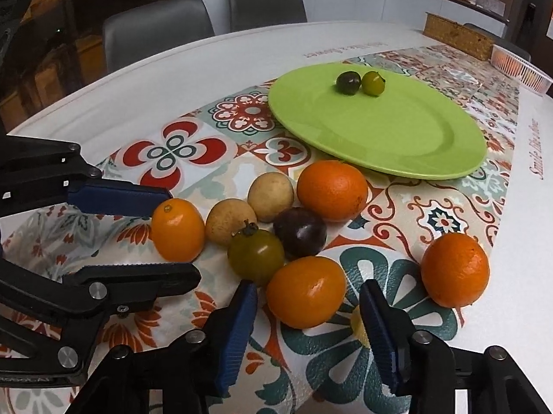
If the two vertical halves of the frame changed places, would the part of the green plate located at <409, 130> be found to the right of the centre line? no
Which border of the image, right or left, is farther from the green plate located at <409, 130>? left
